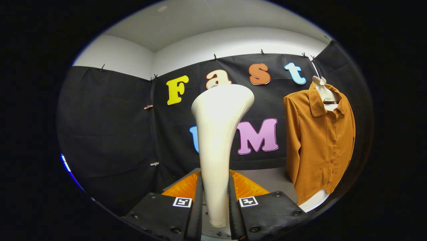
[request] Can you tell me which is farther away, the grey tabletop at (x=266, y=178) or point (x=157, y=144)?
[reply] point (x=157, y=144)
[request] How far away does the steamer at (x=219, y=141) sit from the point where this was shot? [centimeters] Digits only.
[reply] 12
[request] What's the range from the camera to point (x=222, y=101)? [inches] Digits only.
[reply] 5
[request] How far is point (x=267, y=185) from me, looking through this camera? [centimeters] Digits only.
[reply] 35
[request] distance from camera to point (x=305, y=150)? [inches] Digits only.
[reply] 12
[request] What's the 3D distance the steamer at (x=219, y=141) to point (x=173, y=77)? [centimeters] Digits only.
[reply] 124
